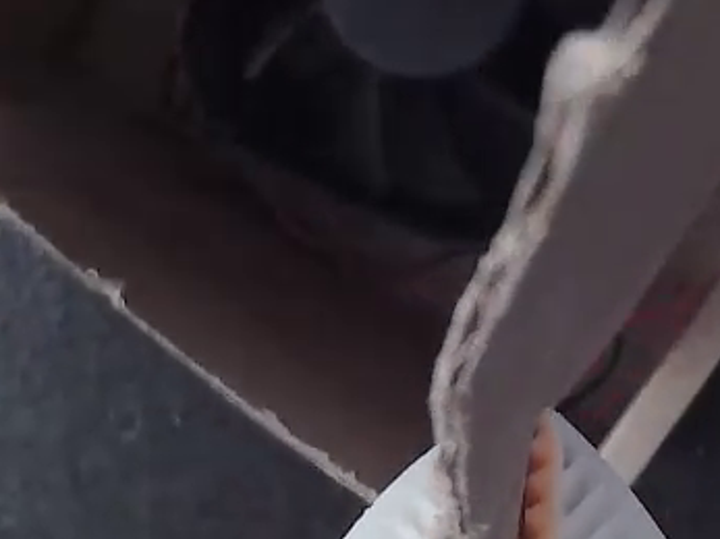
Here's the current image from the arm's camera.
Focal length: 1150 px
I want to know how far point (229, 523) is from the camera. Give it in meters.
0.270 m
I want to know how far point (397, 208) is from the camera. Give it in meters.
0.226 m
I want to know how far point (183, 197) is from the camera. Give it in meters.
0.227 m
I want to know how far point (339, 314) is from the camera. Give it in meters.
0.216 m
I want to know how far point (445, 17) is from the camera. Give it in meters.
0.207 m
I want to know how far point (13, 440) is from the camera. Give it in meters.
0.294 m
